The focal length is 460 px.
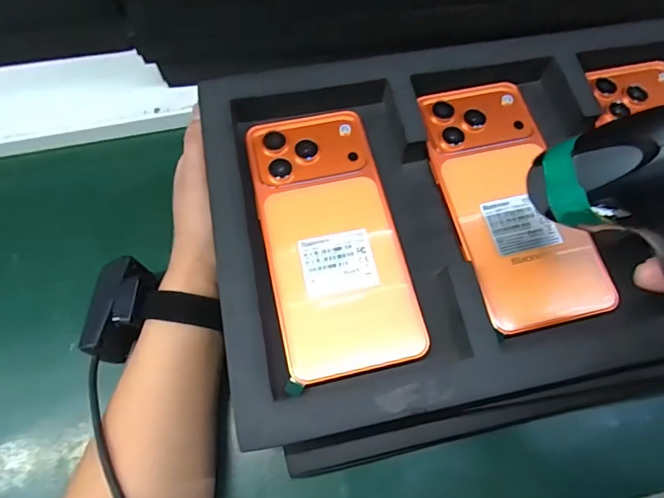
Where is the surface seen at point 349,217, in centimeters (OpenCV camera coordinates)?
(1.1, -1.9, 27.3)

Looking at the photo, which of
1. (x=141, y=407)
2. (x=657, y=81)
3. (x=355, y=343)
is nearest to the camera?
(x=355, y=343)

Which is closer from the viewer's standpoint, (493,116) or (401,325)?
(401,325)

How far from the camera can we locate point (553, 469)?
346 millimetres

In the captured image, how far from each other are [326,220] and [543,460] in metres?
0.255

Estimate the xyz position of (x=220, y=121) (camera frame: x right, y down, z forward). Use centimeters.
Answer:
(-6.8, -7.8, 27.8)

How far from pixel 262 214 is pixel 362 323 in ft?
0.285

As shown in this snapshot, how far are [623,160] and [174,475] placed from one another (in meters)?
0.285

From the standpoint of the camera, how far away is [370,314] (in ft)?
0.827

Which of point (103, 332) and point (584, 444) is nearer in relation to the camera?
point (103, 332)

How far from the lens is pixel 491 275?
0.262 metres

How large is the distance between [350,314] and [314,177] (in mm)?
89

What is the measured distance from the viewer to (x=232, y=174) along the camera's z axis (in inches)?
10.48

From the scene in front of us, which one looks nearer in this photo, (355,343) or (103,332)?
(355,343)

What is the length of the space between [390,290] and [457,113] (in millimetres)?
132

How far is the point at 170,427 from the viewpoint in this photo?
277 millimetres

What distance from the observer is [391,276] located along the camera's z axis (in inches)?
10.18

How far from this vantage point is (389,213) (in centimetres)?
27.4

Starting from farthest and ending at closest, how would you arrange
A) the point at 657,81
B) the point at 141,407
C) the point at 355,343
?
1. the point at 657,81
2. the point at 141,407
3. the point at 355,343

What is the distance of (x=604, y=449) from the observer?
336mm

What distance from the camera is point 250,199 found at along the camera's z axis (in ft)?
0.917

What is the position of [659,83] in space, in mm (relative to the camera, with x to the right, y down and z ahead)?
(229, -116, 319)

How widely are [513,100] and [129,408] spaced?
318 millimetres
